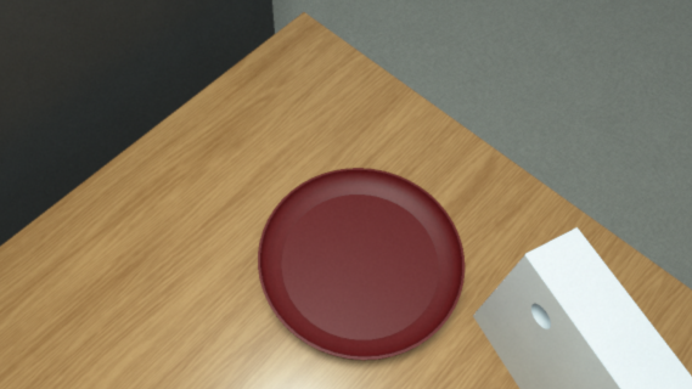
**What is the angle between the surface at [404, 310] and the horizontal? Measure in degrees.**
0 deg

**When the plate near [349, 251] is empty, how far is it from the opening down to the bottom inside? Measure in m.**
0.015 meters

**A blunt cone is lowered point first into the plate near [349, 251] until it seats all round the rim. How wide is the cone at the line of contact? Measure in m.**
0.183 meters

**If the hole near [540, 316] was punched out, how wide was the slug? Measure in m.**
0.020 meters

